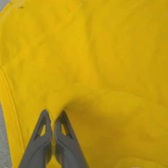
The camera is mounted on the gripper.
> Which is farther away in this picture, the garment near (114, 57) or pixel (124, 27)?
pixel (124, 27)
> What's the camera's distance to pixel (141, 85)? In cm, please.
19.6 cm
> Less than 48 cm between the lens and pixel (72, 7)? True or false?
true
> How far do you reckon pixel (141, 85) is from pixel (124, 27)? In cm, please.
9.9 cm
